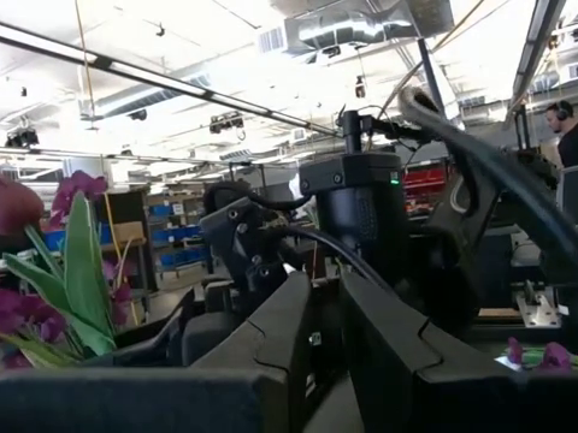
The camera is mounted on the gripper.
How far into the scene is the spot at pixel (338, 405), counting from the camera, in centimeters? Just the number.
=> 52.0
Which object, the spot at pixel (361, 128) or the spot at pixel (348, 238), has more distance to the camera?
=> spot at pixel (361, 128)
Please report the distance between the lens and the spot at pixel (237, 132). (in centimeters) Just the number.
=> 566.2
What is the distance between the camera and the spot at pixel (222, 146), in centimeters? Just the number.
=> 567.3
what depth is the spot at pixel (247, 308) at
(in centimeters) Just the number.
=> 21.9
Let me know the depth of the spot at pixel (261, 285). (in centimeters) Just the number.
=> 21.7
